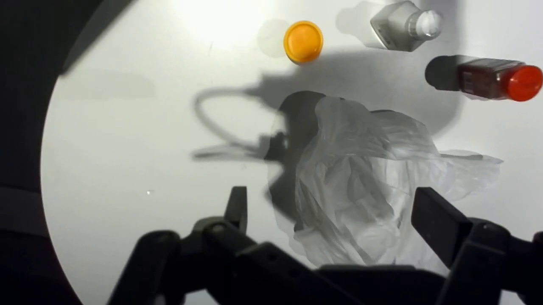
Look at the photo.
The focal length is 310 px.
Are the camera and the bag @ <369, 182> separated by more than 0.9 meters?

No.

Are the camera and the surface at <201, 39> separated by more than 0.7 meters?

No.

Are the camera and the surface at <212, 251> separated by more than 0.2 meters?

No.

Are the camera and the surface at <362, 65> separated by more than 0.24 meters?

Yes.

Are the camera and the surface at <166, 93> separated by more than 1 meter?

No.

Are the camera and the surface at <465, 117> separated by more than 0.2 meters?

Yes.

